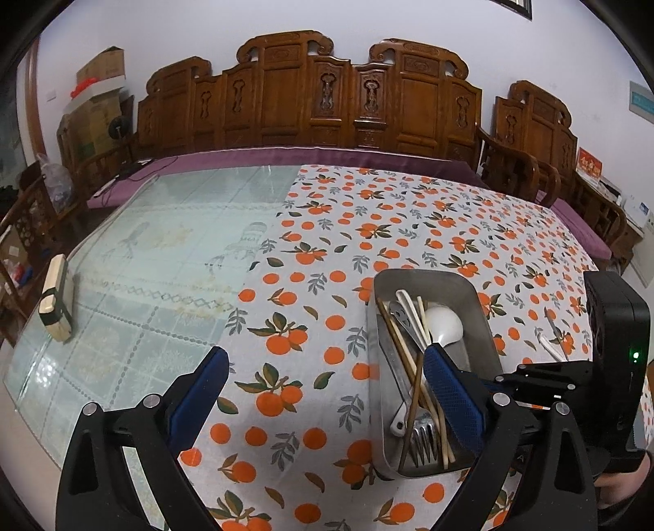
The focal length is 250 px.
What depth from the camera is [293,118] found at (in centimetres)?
109.9

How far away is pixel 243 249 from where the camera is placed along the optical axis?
1.254ft

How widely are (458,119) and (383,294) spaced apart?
125.1 cm

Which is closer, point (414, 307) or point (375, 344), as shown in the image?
point (375, 344)

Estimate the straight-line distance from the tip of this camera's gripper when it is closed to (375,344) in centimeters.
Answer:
11.2

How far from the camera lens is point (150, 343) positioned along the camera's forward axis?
0.838ft

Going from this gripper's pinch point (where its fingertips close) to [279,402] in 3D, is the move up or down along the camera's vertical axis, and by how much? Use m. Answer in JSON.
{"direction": "down", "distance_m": 0.084}

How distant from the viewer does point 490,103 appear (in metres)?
0.909

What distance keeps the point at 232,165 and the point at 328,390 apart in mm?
1047

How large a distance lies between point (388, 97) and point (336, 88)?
263mm

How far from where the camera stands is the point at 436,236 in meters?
0.412

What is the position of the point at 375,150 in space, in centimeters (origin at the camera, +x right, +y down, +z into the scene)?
(24.5, -63.3, 112.4)

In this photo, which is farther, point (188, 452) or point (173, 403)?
point (188, 452)

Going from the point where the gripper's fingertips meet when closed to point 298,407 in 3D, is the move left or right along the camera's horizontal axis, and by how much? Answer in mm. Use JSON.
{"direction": "left", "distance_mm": 27}

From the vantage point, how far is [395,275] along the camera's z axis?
0.274 metres

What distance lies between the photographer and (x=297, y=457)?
7.02 inches

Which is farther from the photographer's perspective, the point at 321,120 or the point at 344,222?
the point at 321,120

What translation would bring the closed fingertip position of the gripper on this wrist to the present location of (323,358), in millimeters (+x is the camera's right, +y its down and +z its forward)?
(-3, 49, 121)

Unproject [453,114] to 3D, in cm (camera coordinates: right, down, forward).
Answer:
(65.2, -84.3, 97.4)

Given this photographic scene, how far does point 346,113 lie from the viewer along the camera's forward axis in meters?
1.063

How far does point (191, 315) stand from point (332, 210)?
0.308m

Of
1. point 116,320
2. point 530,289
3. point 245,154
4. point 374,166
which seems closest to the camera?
point 116,320

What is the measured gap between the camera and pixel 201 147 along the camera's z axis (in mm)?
1207

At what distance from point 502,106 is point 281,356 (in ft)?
5.156

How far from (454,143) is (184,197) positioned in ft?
4.092

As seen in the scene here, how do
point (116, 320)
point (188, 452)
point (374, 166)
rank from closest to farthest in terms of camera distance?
point (188, 452) < point (116, 320) < point (374, 166)

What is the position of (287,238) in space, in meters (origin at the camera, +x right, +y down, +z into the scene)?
(-0.063, -0.064, 0.397)
